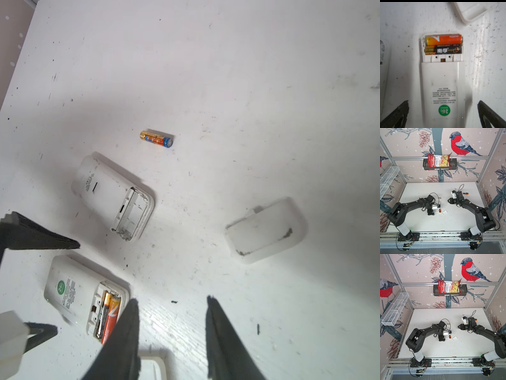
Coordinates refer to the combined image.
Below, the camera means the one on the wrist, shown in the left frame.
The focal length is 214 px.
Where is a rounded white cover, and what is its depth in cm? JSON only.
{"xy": [266, 230], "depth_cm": 16.0}
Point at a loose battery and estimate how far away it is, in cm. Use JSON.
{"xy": [156, 139], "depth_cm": 23.5}
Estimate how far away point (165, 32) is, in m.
0.276
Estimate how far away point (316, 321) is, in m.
0.143
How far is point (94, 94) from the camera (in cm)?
33.3
